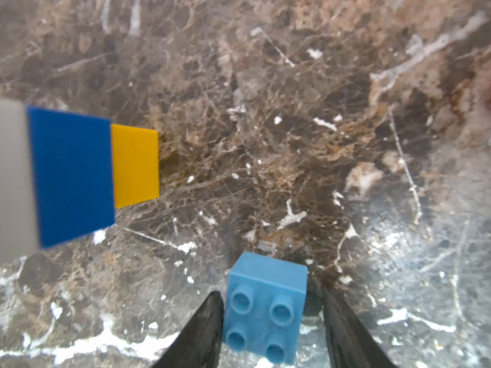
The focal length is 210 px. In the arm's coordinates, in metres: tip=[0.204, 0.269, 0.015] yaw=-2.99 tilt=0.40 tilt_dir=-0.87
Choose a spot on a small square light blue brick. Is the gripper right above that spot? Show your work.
Small square light blue brick: at (267, 306)
Going straight down, the gripper lands at: (274, 300)
Gap right in the picture ≈ -0.001 m
Gap up in the picture ≈ 0.006 m (as if seen from straight overhead; perspective puts the point's pixel below the landing spot)
Picture right, in the arm's axes = (cos(yaw), sin(yaw)) = (cos(-2.99), sin(-2.99)) = (-0.989, -0.151)
Picture up, in the arm's axes = (-sin(yaw), cos(yaw)) = (0.151, -0.989)
Move = gap right × picture right + gap up × picture up = -0.001 × (-0.989, -0.151) + 0.006 × (0.151, -0.989) = (0.002, -0.006) m
New position = tip + move = (0.204, 0.269) + (0.002, -0.006) = (0.206, 0.263) m
Distance to move = √(0.002² + (-0.006)²) = 0.006 m
Lined up (within 0.02 m)? 0.006 < 0.02, so yes
